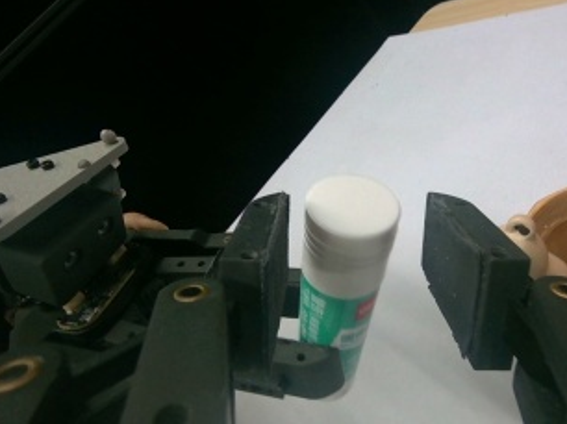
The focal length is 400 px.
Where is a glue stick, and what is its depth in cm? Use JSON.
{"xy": [352, 210], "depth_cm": 10.7}
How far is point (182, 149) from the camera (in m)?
1.162
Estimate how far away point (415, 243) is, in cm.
31.3
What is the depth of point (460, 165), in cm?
33.5
